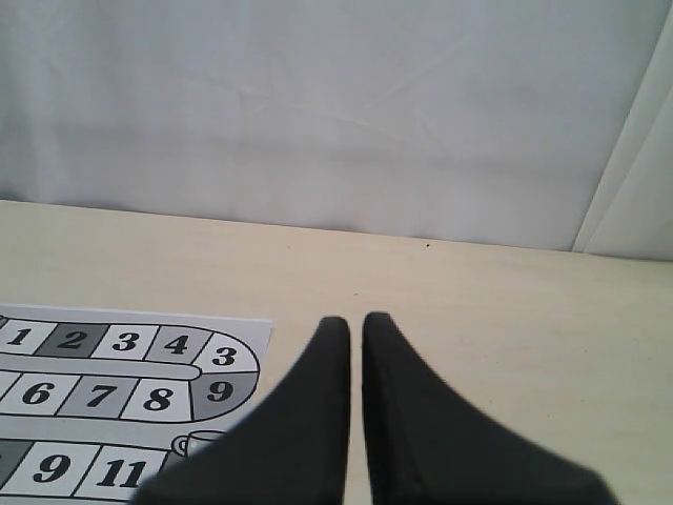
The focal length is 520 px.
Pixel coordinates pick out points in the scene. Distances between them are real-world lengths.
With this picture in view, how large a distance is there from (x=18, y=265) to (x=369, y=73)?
0.459m

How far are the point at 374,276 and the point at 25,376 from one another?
1.174 ft

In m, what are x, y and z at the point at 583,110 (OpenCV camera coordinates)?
(0.304, -0.147, 0.642)

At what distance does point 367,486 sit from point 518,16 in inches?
20.54

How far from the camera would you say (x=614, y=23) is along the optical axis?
1.958ft

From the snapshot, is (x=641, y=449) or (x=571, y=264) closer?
(x=641, y=449)

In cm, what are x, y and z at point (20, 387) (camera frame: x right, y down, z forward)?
(-24.7, 12.3, 40.9)

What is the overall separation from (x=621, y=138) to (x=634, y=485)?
0.430m

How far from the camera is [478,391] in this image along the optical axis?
1.457ft

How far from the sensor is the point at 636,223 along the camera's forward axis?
69.2 centimetres

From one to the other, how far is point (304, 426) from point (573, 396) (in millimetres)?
448

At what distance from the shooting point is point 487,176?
686 mm

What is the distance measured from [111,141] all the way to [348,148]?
316 mm

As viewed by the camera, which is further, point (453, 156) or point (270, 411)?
point (453, 156)

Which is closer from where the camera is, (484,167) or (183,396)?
(183,396)

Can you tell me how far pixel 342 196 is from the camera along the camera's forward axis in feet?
2.329

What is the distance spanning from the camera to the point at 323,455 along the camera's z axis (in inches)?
2.41

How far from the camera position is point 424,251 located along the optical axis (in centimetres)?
68.5

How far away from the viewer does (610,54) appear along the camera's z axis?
612 mm

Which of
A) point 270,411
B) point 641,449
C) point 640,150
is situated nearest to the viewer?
point 270,411

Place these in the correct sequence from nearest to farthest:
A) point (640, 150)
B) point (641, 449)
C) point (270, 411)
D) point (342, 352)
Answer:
point (270, 411) → point (342, 352) → point (641, 449) → point (640, 150)

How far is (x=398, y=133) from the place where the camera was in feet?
2.193

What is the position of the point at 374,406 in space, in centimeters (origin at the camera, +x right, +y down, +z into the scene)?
(0.7, 3.2, 9.4)
